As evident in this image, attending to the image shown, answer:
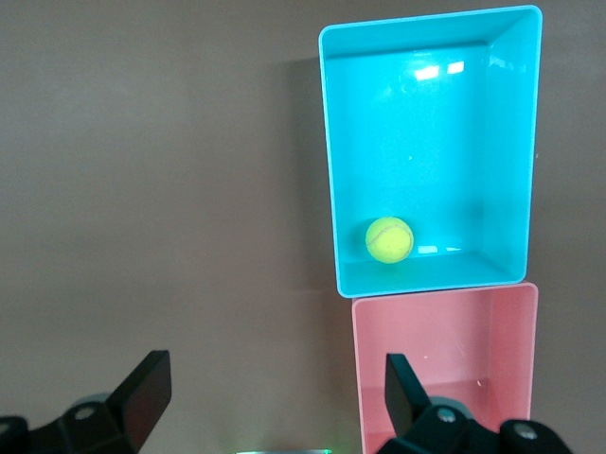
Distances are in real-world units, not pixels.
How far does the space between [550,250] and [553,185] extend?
0.10 metres

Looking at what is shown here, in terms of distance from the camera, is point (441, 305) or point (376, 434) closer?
point (441, 305)

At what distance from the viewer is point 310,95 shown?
1.646 ft

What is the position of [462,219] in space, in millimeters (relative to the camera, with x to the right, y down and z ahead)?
(232, -13, 540)

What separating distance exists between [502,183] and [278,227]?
12.28 inches

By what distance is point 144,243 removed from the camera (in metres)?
0.56

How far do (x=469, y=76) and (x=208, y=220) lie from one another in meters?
0.42

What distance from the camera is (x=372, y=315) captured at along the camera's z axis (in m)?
0.58

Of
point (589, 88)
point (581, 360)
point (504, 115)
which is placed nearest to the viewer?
point (504, 115)

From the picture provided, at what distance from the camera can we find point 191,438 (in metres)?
0.64

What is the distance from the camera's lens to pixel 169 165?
52.7cm

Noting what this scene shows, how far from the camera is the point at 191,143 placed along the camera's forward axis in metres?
0.52

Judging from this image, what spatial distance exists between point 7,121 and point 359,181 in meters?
0.51

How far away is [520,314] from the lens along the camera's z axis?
1.628 feet

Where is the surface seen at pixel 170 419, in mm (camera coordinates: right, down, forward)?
(-234, 332, 631)

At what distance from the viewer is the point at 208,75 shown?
49.7cm

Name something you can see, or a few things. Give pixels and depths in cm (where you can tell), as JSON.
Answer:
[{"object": "tennis ball", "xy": [390, 240], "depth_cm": 48.7}, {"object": "pink bin", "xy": [446, 340], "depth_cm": 58.8}, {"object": "blue bin", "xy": [332, 169]}]

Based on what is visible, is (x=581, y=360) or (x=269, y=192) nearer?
(x=269, y=192)
